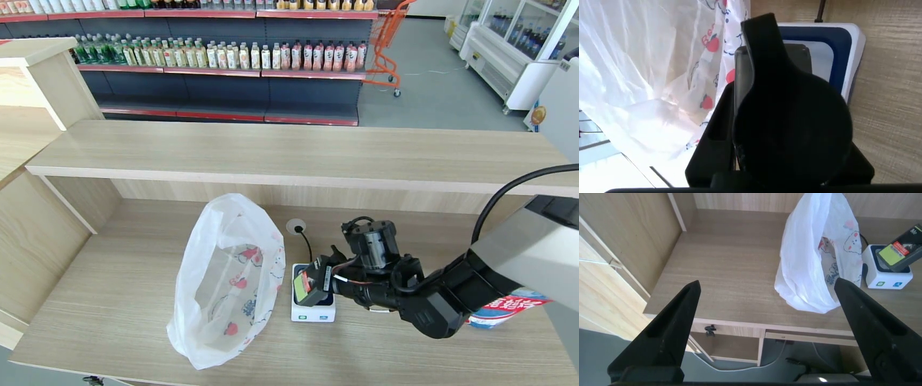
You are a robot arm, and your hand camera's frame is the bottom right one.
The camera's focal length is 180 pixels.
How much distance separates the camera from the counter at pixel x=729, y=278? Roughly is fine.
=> Approximately 19 inches.
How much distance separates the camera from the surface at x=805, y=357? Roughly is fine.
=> Approximately 41 inches.
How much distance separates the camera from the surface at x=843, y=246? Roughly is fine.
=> Approximately 20 inches.
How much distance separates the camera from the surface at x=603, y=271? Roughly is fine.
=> Approximately 16 inches.
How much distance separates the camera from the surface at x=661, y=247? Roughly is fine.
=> Approximately 21 inches.
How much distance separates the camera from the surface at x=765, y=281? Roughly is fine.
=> Approximately 19 inches.
